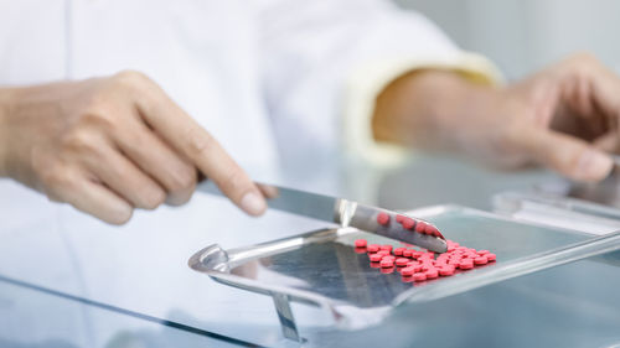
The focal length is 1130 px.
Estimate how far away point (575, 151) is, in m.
0.810
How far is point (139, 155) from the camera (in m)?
0.680
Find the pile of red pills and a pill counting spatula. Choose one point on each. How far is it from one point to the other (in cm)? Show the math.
Pile of red pills: pixel (423, 260), depth ≈ 56.1 cm
Pill counting spatula: pixel (349, 214), depth ≈ 62.9 cm
Gap in the image plane ≈ 4.0 cm
Depth gap = 62.9 - 56.1 = 6.8 cm
Straight-line distance = √(gap in the image plane² + depth gap²) = √(4.0² + 6.8²) = 7.9 cm
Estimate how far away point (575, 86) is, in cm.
91.4
